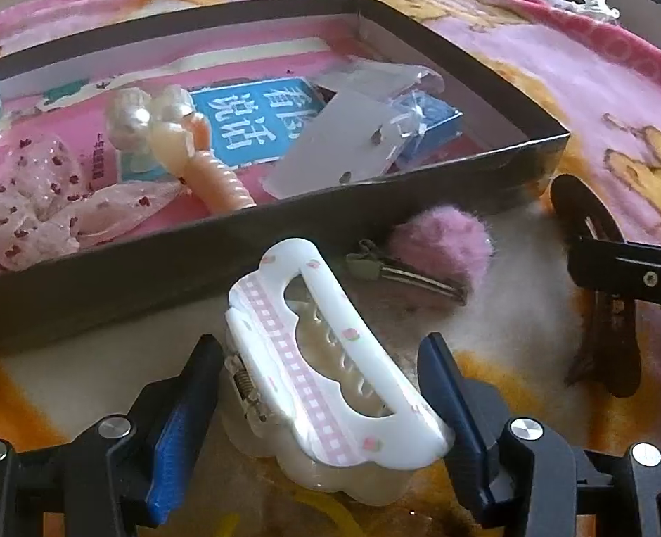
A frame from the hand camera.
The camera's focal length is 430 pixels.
From the viewpoint of this photo, the spot at pixel (203, 79) is 25.3 centimeters away.
The segment joining the spot at pixel (12, 231) and the spot at pixel (152, 497) has a length of 10.7 centimeters.
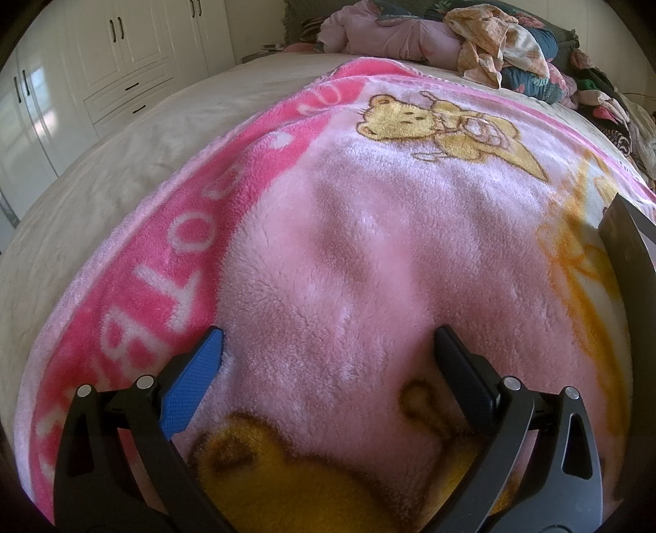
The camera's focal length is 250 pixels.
From the viewpoint of this photo, the spot at pixel (488, 217) is 12.5 centimeters away.
The segment joining the spot at pixel (354, 444) and the spot at pixel (238, 112) has a length of 42.9 centimeters.
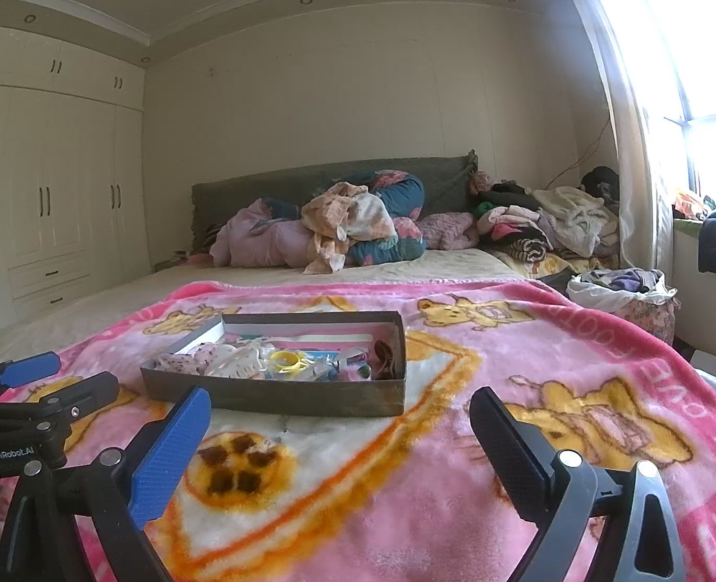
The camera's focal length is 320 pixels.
From the viewpoint of this photo, the spot at pixel (129, 244) is 236.6 centimeters away.
The segment joining the spot at pixel (561, 283) and the spot at pixel (287, 425) has a length of 152.7 centimeters.
